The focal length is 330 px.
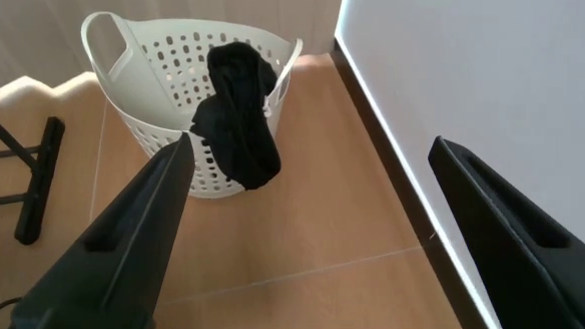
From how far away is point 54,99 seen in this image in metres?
1.047

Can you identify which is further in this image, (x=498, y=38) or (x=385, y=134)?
(x=385, y=134)

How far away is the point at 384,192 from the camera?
0.911 metres

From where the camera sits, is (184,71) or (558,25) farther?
(184,71)

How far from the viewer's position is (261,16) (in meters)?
1.051

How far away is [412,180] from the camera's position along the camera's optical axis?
2.703 feet

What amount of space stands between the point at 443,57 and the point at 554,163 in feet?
0.978

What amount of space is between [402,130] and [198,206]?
57.0cm

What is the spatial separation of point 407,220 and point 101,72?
2.625 feet

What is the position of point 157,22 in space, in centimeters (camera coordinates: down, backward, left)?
(-34.1, -77.0, 32.4)

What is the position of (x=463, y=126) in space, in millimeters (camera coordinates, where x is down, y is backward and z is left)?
(-73, -628, -332)

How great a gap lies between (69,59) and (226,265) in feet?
2.754

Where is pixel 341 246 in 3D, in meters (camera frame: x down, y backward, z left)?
(0.204, -0.812, -0.122)

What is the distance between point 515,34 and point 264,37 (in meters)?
0.519

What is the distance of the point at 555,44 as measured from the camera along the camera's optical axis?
17.21 inches

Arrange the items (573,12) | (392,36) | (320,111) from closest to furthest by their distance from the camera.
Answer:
(573,12) → (392,36) → (320,111)

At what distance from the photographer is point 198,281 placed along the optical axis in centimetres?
74.1

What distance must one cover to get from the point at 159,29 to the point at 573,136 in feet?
2.745

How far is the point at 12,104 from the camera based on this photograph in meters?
1.023

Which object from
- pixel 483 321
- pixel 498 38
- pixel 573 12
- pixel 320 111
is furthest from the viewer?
pixel 320 111

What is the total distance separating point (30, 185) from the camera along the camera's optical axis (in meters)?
0.822

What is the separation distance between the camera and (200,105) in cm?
59.3

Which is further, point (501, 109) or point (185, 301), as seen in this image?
point (185, 301)
